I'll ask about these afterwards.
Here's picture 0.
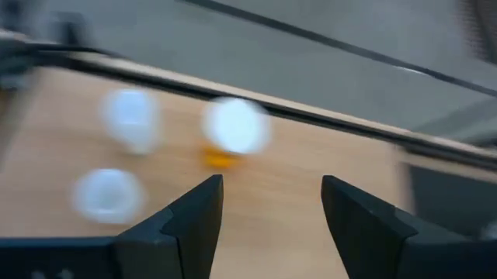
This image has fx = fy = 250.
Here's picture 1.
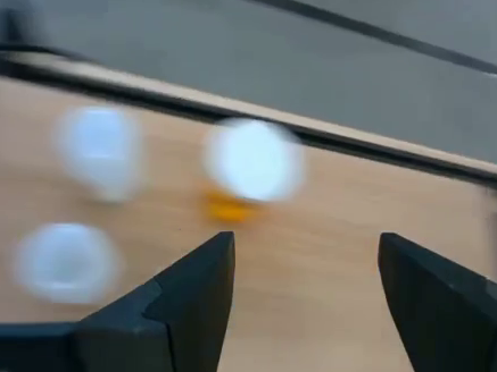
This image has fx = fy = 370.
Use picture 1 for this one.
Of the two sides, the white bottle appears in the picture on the left.
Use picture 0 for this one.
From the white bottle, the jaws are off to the right as seen in the photo.
